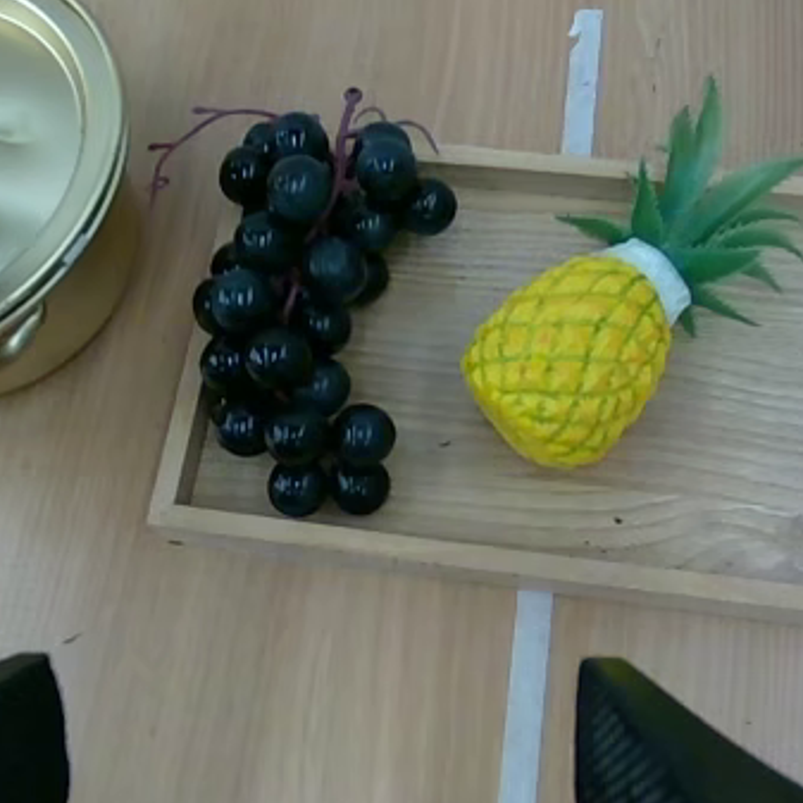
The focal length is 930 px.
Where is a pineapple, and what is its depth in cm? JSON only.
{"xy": [568, 360], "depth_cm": 27.4}
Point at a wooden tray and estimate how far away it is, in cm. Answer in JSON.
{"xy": [780, 487], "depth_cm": 31.6}
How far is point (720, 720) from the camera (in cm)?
30.1
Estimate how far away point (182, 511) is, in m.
0.312
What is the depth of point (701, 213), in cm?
30.0
